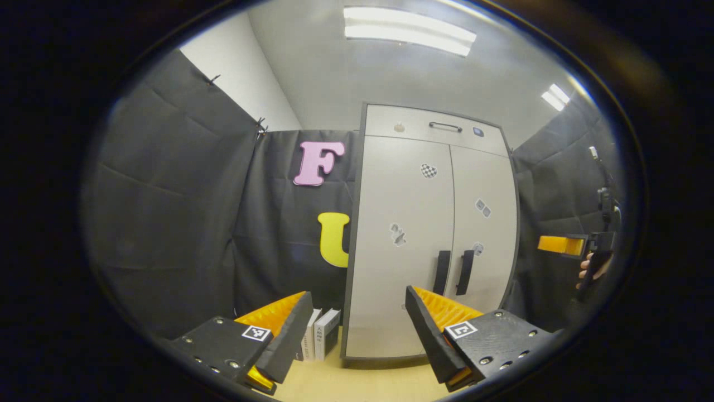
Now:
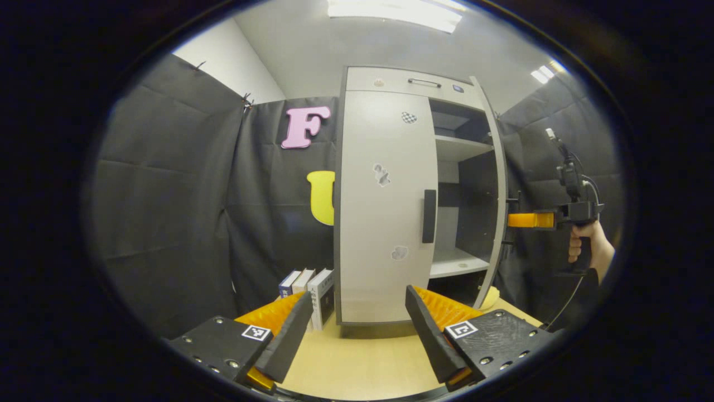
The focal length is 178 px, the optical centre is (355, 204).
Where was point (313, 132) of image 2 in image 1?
[327, 169]
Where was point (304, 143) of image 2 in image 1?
[317, 181]
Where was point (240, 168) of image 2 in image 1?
[250, 199]
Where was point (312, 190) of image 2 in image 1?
[322, 231]
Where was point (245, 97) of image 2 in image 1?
[259, 122]
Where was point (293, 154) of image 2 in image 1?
[305, 192]
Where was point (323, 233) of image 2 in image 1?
[331, 273]
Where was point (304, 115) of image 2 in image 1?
[318, 150]
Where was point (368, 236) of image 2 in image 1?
[380, 291]
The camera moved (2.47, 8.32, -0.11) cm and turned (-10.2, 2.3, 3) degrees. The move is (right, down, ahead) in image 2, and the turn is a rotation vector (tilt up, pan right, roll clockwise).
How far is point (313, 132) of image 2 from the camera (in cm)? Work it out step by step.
In image 1: (327, 169)
Lens distortion: too large to triangulate
Depth by eye ≈ 97.5 cm
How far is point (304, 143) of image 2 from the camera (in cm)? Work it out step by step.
In image 1: (317, 181)
Lens distortion: too large to triangulate
Depth by eye ≈ 97.1 cm
